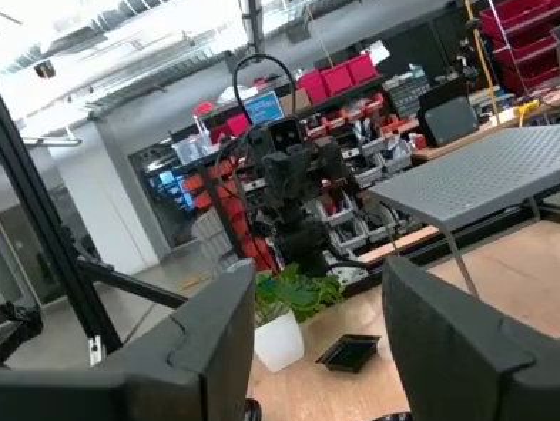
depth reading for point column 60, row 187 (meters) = 4.9
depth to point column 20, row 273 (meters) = 4.7
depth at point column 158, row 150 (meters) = 5.0
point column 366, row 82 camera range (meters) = 2.3
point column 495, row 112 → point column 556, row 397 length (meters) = 2.6
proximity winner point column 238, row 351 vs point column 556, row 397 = point column 556, row 397
